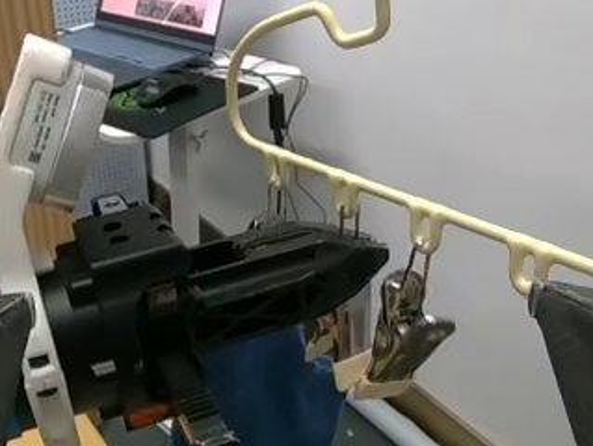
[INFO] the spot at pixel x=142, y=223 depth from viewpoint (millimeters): 219
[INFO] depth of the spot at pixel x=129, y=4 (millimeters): 1307
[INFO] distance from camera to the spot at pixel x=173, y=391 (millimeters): 198
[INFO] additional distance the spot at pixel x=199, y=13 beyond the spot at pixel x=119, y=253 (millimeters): 1013
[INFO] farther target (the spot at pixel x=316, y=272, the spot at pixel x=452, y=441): spot at pixel x=452, y=441
